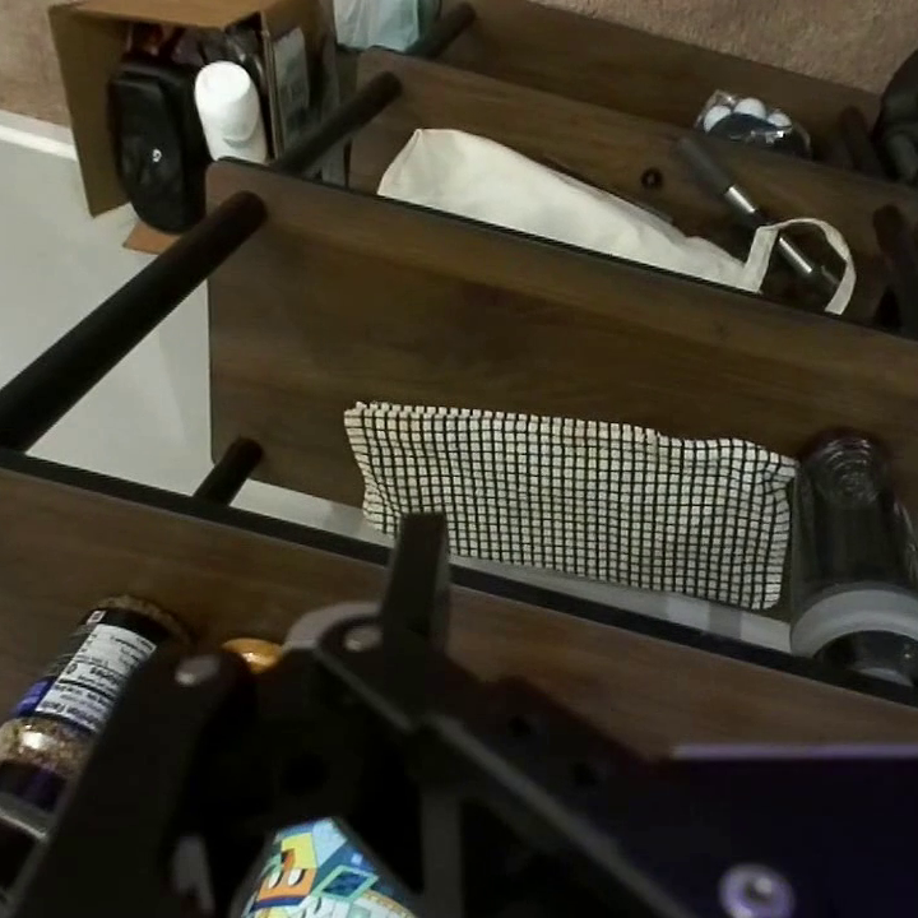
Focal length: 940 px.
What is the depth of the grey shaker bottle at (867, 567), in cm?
65.3
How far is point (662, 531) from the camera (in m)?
0.830
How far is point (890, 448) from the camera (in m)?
0.761
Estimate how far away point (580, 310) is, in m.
0.721
